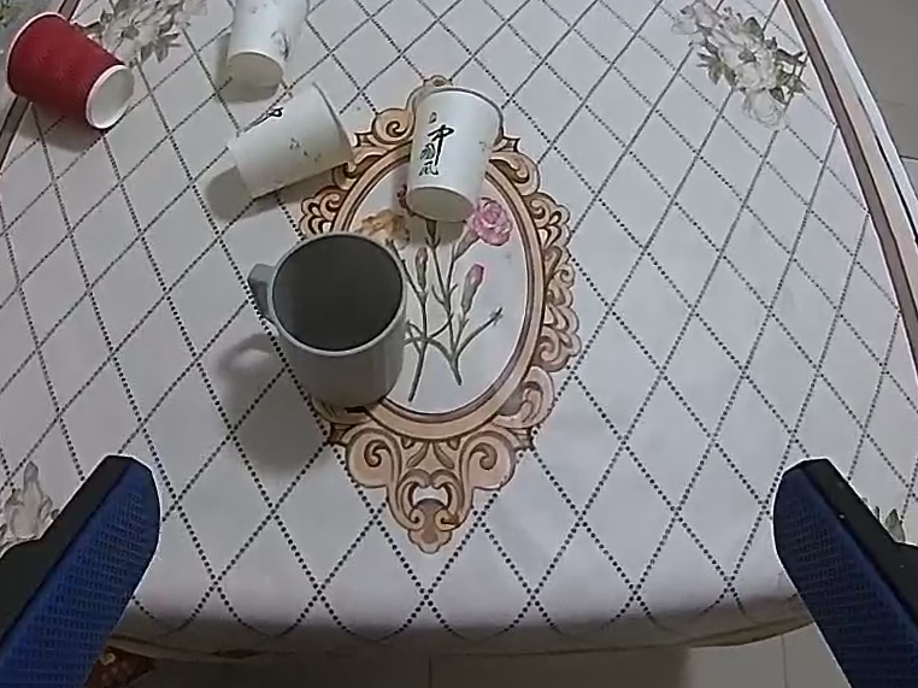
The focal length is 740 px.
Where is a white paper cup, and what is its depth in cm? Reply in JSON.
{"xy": [459, 125], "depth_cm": 55.9}
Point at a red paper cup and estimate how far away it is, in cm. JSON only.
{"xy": [64, 71], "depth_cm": 57.2}
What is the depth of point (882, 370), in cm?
53.9
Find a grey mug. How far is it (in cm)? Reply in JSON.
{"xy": [333, 294], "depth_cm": 47.0}
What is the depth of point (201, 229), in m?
0.57
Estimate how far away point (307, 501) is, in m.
0.46
